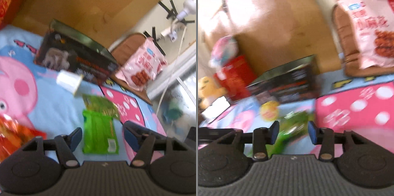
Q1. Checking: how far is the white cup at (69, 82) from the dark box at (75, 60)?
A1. Approx. 2.6 inches

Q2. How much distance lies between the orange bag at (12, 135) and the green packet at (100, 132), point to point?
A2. Approx. 5.4 inches

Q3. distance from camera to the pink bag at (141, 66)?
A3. Approx. 17.6 inches

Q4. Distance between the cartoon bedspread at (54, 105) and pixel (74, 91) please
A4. Approx. 1.8 inches

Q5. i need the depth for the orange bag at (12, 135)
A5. Approx. 3.7 inches

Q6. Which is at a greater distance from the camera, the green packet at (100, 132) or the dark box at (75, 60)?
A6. The dark box

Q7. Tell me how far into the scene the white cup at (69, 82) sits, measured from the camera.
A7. Approx. 7.9 inches

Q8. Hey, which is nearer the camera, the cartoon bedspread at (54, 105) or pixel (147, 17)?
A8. The cartoon bedspread at (54, 105)

